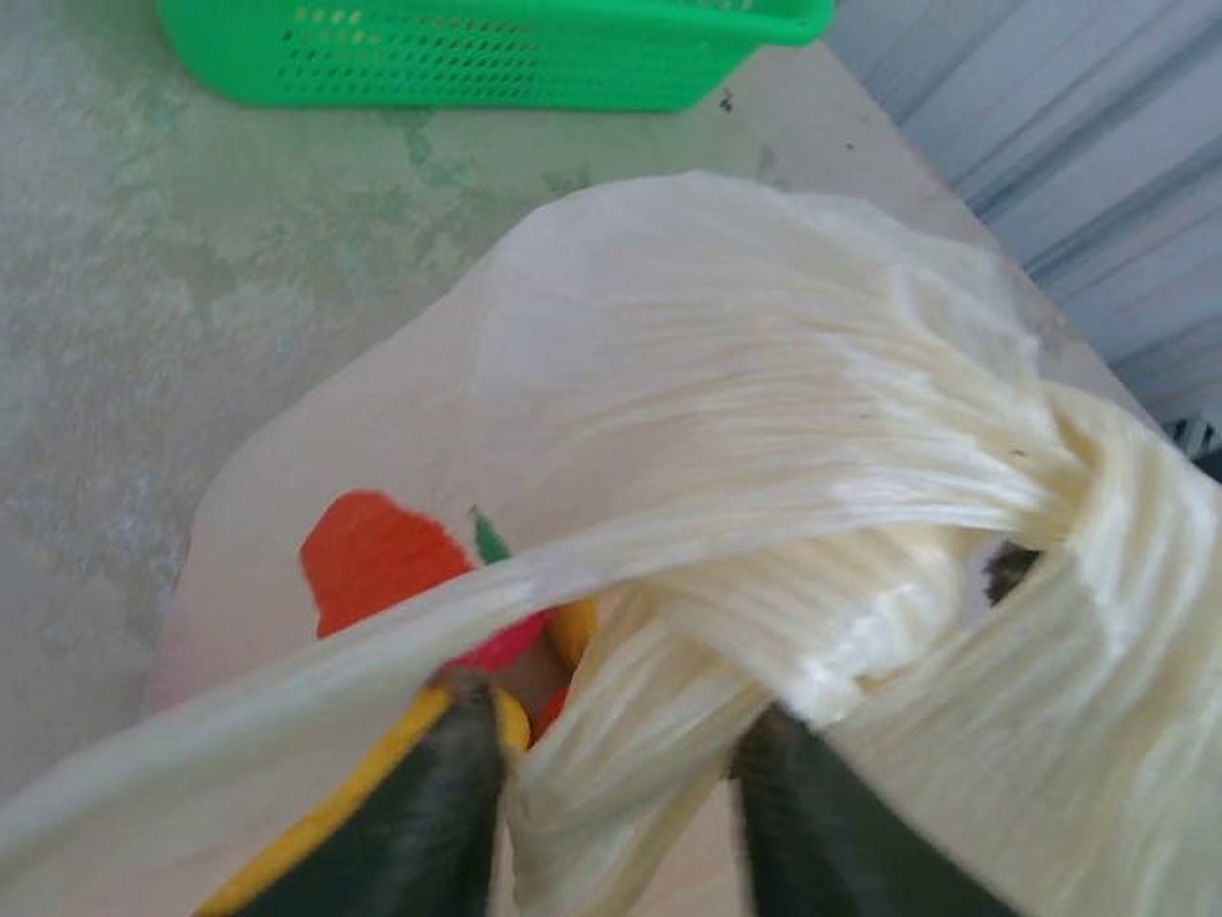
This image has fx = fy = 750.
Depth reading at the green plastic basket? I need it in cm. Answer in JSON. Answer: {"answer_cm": 37.4}
